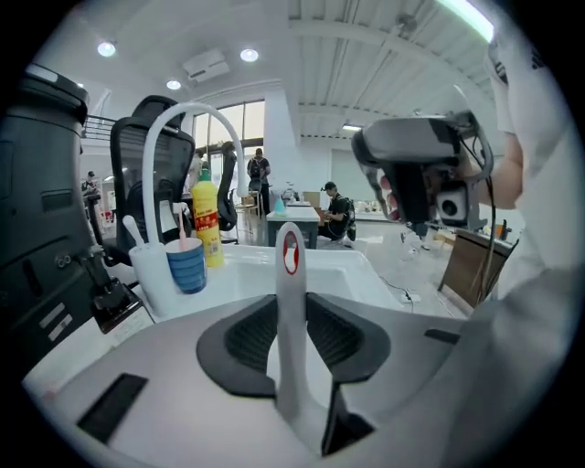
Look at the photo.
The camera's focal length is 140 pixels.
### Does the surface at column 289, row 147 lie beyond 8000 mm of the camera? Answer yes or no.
no

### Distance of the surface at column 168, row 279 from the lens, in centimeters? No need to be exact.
about 18 cm

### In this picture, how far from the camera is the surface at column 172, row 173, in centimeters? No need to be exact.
about 56 cm

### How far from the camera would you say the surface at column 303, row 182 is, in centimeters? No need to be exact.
about 454 cm

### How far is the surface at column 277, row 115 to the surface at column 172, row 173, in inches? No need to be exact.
about 190 in

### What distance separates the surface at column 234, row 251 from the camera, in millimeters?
about 380 mm

